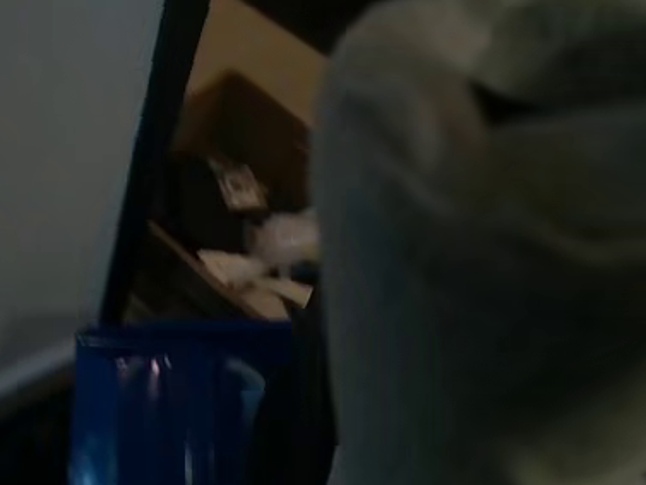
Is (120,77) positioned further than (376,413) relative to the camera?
Yes

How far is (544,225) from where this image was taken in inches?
3.11

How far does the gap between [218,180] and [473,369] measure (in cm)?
98.2

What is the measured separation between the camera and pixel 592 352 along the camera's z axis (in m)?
0.08

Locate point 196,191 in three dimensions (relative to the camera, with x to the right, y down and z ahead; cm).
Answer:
(-18.2, -7.4, 100.9)

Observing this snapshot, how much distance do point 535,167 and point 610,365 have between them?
0.03 metres

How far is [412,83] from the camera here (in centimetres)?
8.4

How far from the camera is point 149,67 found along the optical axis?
1.536ft

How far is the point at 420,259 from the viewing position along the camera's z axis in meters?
0.08

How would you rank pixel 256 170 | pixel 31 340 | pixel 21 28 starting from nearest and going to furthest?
pixel 21 28, pixel 31 340, pixel 256 170

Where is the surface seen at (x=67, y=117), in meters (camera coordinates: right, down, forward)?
(-0.169, -0.083, 0.466)

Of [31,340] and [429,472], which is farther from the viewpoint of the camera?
[31,340]

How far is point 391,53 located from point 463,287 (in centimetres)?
3.0

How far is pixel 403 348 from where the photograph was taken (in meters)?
0.09

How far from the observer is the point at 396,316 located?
0.293 ft

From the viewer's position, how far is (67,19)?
0.39 m

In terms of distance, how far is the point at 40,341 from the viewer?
0.76 meters

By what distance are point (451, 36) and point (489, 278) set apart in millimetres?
32

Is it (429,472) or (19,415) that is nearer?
(429,472)

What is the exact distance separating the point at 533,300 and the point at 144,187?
55.1 cm

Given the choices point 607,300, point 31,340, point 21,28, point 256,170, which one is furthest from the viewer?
point 256,170

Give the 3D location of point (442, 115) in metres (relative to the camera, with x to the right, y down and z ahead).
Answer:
(0.014, -0.015, 0.083)

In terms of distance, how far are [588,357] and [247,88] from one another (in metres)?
0.96
